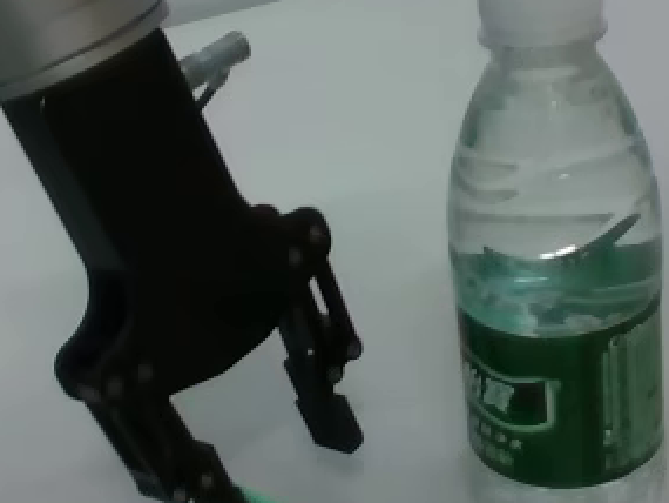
Of the spot at <69, 443> and the spot at <388, 156>, the camera is closer to the spot at <69, 443>.
From the viewpoint of this photo, the spot at <555, 450> is 40.7 cm away.
The spot at <639, 12> has a depth from the camera of 79.2 cm.
